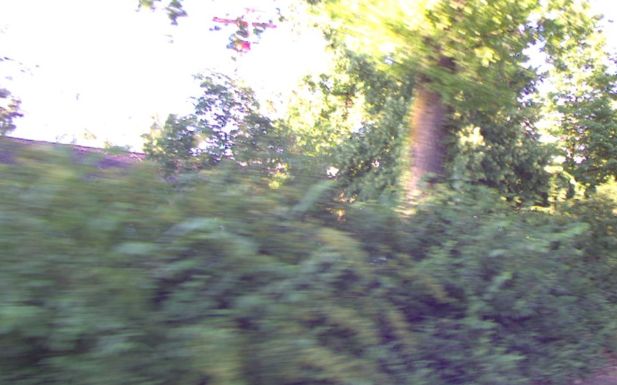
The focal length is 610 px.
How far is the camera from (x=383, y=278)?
4722 millimetres

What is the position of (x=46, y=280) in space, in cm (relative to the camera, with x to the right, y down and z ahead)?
(-148, 48, 351)

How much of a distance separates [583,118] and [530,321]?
88.9 ft

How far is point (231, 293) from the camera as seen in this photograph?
3843 mm

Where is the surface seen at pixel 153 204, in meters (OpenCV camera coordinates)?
(-0.97, 0.08, 3.94)

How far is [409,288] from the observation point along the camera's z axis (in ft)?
16.9

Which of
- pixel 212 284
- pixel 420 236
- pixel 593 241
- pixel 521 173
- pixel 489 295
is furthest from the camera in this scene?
pixel 521 173

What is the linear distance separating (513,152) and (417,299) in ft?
61.0

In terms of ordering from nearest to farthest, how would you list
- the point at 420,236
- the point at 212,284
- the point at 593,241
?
the point at 212,284, the point at 420,236, the point at 593,241

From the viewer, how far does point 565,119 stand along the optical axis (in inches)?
1172

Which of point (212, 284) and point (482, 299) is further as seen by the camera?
point (482, 299)

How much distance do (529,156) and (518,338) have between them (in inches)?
696

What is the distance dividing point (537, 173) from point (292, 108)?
18262 millimetres

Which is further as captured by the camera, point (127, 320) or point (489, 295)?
point (489, 295)

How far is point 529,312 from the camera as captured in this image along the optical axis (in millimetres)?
6133

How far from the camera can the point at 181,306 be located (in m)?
3.76

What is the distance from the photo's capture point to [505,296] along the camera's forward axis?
5203mm

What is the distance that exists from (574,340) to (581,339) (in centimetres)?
8

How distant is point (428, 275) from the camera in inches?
204

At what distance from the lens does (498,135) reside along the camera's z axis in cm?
2229

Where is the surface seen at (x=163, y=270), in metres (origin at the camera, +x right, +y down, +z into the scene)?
(-0.84, 0.44, 3.59)

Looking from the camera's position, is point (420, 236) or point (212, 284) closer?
point (212, 284)

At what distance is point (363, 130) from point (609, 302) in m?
15.4
